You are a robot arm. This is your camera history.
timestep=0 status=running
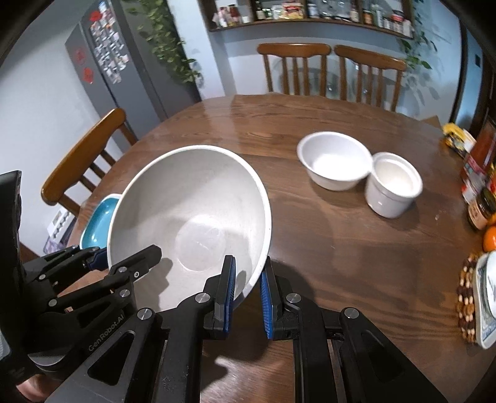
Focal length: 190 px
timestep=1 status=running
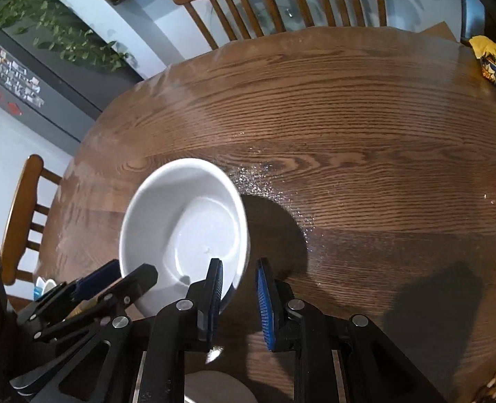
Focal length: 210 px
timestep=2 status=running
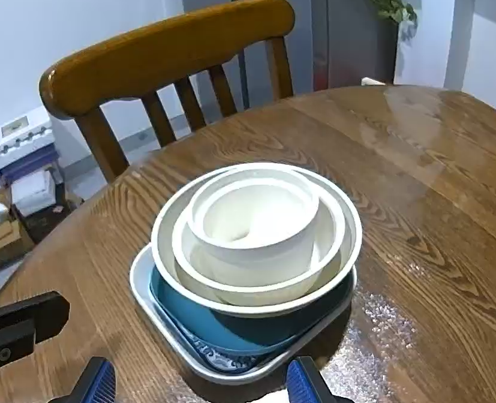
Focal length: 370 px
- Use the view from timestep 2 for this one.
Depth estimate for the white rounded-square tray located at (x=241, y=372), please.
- 21.6 cm
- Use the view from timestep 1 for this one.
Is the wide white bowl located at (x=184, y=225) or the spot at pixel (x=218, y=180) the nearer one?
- the spot at pixel (x=218, y=180)
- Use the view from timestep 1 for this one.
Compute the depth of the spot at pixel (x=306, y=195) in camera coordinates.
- 16.1 cm
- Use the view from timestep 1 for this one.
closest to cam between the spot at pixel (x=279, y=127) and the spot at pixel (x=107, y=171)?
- the spot at pixel (x=279, y=127)
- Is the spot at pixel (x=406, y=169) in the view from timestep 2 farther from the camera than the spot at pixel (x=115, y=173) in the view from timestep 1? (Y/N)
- Y
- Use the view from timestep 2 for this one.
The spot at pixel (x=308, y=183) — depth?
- 24.7 cm
